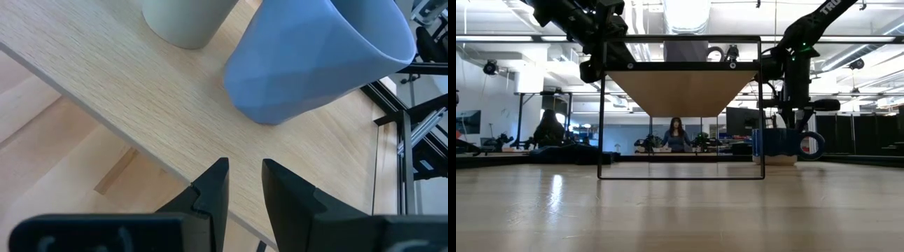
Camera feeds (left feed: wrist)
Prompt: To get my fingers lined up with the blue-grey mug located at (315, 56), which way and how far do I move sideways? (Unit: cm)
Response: 3.4 to the right

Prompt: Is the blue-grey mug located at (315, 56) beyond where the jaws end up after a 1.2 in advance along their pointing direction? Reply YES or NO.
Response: NO

